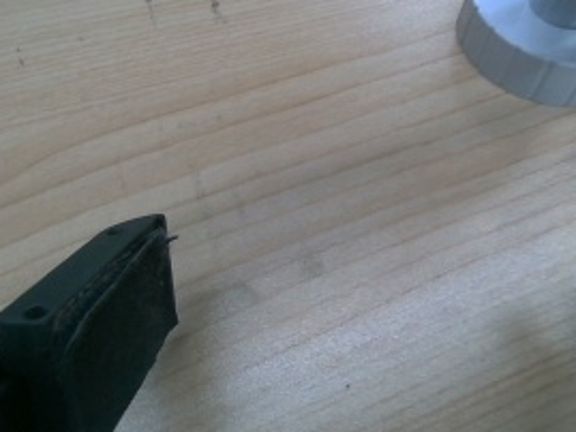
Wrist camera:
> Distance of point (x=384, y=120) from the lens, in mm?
roughly 133 millimeters
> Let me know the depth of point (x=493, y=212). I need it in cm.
roughly 11.7 centimeters
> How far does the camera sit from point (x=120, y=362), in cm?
roughly 7.5 centimeters
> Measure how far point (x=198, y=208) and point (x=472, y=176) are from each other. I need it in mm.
roughly 74 millimeters
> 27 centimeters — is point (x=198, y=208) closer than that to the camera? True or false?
true
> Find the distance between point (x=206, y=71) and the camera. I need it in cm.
roughly 14.5 centimeters
